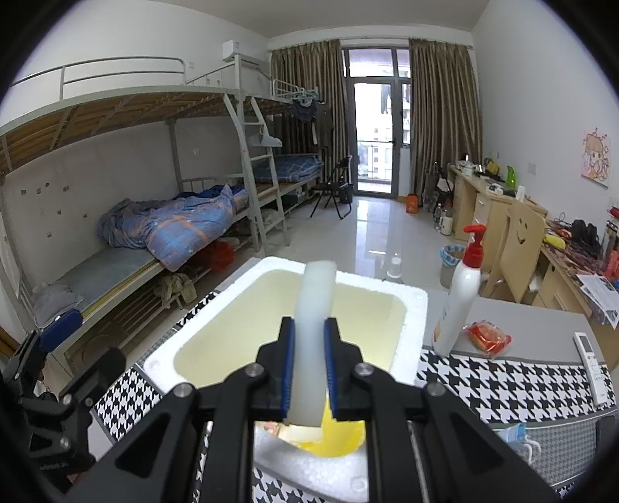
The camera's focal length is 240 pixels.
I want to know how far the foam box at <409, 305> is from the camera. Tell me briefly.
Answer:
Roughly 0.6 ft.
Quick one: depth of the spot at pixel <308, 82>? Tell me briefly.
Answer:
Somewhere near 9.7 ft.
Looking at this photo, what's the depth of the white foam tube at <314, 293>? Tell me briefly.
Answer:
It's 0.5 ft away.
Distance, the white foam tube at <314, 293> to the foam box at <409, 305>? Tell me briefly.
Answer:
Roughly 0.3 ft in a straight line.
